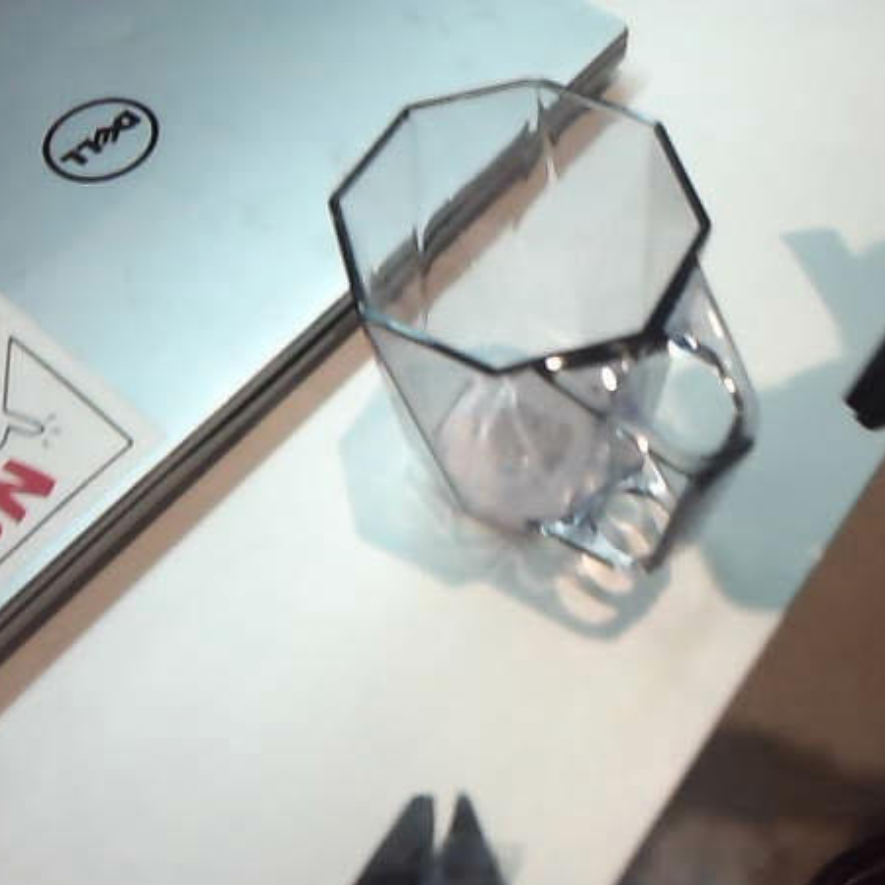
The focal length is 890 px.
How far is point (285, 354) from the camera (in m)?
0.277
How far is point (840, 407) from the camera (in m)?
0.285
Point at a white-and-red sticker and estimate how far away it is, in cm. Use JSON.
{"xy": [8, 436], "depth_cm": 26.1}
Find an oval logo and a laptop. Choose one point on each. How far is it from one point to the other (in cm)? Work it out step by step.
Oval logo: at (104, 136), depth ≈ 31.3 cm
Laptop: at (112, 265), depth ≈ 28.9 cm
Offset in the image plane ≈ 5.3 cm
Depth offset = 31.3 − 28.9 = 2.4 cm
Distance = √(offset in the image plane² + depth offset²) = √(5.3² + 2.4²) = 5.8 cm
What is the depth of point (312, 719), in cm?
24.4
